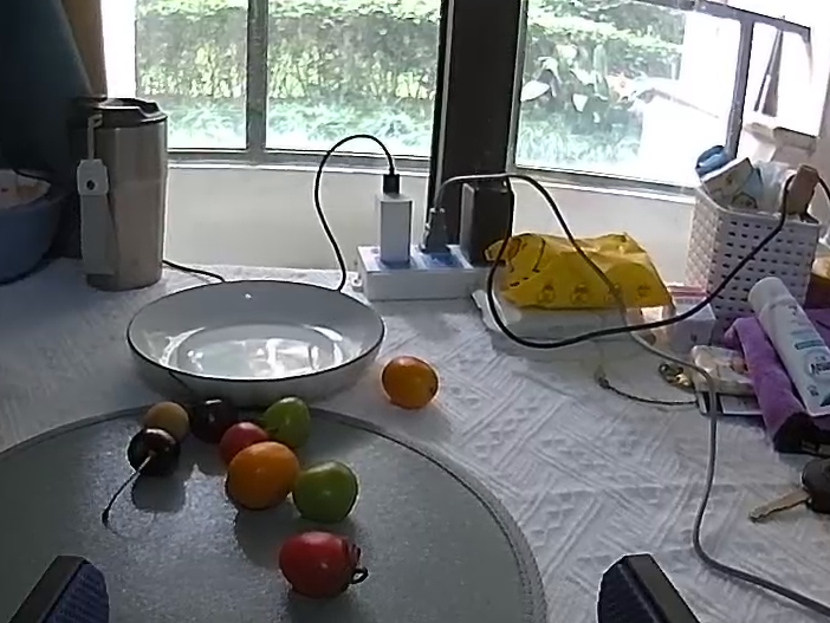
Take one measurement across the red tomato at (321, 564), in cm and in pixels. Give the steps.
Real size ≈ 3.5 cm
Edges: (279, 568), (358, 561)
Size in pixels = sqrt((358 - 279)^2 + (568 - 561)^2) = 79 px
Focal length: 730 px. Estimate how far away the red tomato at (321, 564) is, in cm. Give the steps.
Distance from the camera = focal length * real size / size in pixels = 730 * 3.5 / 79 = 32.3 cm
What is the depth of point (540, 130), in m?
2.104
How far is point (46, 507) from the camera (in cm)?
35.7
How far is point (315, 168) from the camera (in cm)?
211.1
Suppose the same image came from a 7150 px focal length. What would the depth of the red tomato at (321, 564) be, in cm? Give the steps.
Distance from the camera = focal length * real size / size in pixels = 7150 * 3.5 / 79 = 316.8 cm
